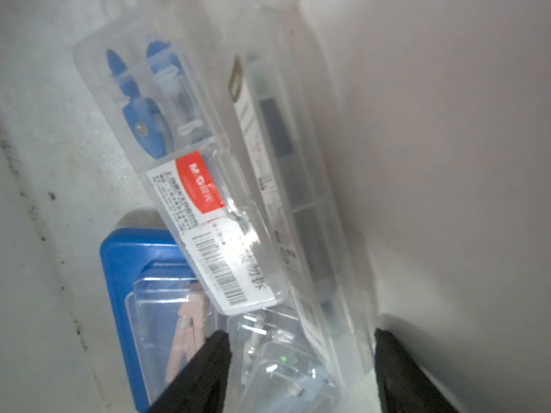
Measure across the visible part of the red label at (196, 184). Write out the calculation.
Physical size: about 1.0 cm
Endpoints: (185, 190), (211, 177)
Apparent size = sqrt((211 - 185)^2 + (190 - 177)^2) = 29 px
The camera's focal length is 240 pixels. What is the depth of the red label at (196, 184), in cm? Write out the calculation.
Distance = focal length * physical size / apparent size = 240 * 1.0 / 29 = 8.3 cm
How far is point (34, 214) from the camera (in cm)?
11.1
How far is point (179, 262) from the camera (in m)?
0.11
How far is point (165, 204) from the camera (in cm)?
8.8
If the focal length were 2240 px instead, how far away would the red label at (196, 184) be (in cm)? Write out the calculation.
Distance = focal length * physical size / apparent size = 2240 * 1.0 / 29 = 77.2 cm
